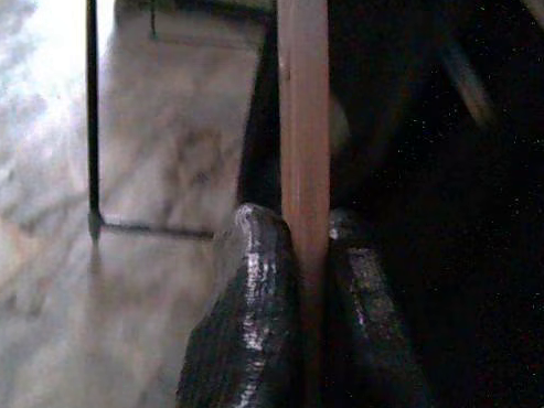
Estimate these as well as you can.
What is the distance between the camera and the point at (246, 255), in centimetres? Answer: 7.3 centimetres.
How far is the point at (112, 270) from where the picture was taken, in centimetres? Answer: 81.0 centimetres.
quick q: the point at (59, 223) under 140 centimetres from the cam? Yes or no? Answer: Yes.
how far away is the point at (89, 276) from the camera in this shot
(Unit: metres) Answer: 0.798 metres.
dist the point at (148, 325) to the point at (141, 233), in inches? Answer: 7.2 inches.
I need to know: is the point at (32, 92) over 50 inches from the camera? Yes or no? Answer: No.
